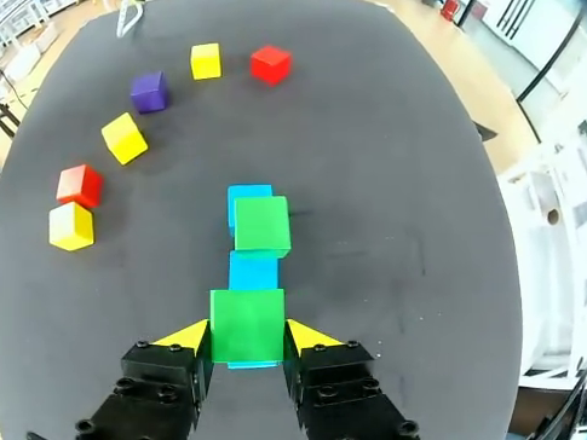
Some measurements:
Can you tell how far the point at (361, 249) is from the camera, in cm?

The scene depth at the point at (361, 249) is 20.4 cm.

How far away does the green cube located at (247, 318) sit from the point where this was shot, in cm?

The estimated depth of the green cube located at (247, 318) from the camera is 9.2 cm.

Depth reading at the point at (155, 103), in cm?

Seen from the camera, the point at (155, 103) lies at a depth of 20.9 cm.

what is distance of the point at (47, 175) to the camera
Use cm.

Looking through the camera, the point at (47, 175) is about 17.8 cm away.

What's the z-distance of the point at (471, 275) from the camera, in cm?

The camera sees the point at (471, 275) at a depth of 21.5 cm.

